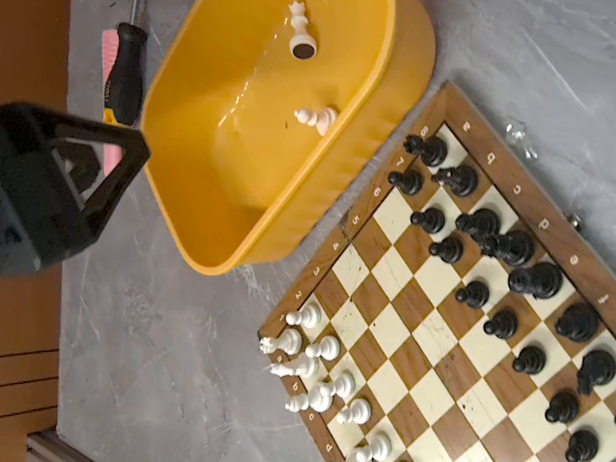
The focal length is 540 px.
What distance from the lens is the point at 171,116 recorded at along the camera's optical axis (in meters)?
0.488

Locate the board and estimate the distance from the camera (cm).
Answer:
[424, 368], 33.4 cm

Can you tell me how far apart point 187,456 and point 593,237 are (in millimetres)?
430

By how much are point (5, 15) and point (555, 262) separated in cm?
69.7

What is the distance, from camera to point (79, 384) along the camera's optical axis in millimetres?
700

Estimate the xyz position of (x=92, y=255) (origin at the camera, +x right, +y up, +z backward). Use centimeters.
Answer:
(-22.7, -3.1, -68.1)

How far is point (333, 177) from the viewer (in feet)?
1.222

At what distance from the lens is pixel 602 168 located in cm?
27.3

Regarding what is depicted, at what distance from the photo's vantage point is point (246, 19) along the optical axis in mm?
449

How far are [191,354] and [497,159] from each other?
35.4 centimetres

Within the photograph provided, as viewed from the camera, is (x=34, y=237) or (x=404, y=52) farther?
(x=404, y=52)

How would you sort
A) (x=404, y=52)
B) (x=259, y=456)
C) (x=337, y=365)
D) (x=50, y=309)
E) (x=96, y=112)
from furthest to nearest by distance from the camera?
(x=50, y=309) > (x=96, y=112) > (x=259, y=456) > (x=337, y=365) > (x=404, y=52)

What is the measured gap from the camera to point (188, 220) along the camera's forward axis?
0.460 meters

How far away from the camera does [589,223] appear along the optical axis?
0.906 feet

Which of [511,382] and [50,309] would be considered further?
[50,309]

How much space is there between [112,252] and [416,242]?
16.16 inches

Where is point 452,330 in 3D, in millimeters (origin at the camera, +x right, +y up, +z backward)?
(90, -58, -320)

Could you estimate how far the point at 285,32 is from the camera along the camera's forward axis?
18.08 inches
